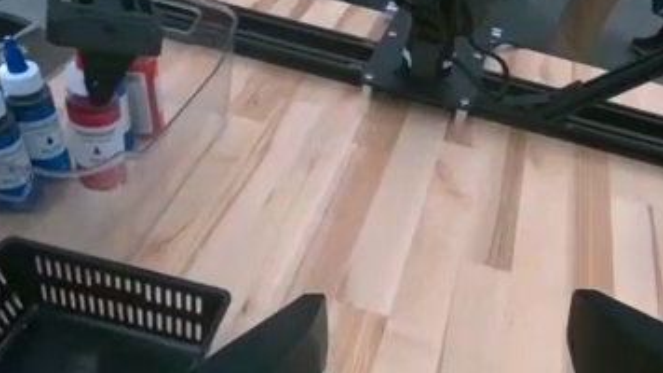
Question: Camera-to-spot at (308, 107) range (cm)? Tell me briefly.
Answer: Its depth is about 64.9 centimeters.

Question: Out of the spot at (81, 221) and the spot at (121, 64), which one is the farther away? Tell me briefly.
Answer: The spot at (81, 221) is the farther one.

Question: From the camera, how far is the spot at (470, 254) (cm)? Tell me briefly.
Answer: That's 50.6 centimeters.

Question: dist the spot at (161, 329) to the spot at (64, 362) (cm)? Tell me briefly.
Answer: Looks like 6.2 centimeters.

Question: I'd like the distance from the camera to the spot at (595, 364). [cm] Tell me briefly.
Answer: Roughly 9.0 centimeters from the viewpoint.

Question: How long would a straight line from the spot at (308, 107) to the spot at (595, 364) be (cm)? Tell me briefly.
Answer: Straight line: 57.4 centimeters.

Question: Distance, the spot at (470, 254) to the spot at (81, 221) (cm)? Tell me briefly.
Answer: 31.8 centimeters or so.

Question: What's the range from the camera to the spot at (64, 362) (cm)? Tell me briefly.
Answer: Approximately 40.8 centimeters.

